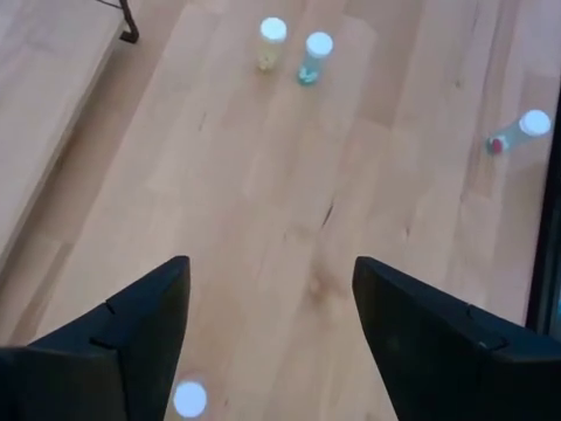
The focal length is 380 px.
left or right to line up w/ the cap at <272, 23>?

The cap at <272, 23>? right.

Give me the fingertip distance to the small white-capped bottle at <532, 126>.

It's 40.9 cm.

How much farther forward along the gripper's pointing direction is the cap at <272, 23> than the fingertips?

Approximately 33.7 cm.

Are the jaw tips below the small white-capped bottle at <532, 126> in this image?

Yes.

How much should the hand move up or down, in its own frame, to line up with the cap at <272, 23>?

It's 10.7 cm up in the gripper's frame.

